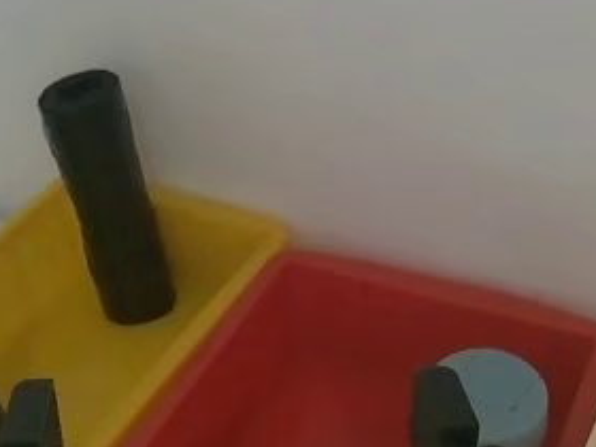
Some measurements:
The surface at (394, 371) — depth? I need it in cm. 45.7 cm
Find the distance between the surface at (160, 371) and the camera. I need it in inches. 15.7 in
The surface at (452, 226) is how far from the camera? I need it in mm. 428 mm
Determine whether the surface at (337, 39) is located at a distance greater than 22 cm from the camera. yes
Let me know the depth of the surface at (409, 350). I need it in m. 0.444 m
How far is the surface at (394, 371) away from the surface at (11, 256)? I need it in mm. 244 mm
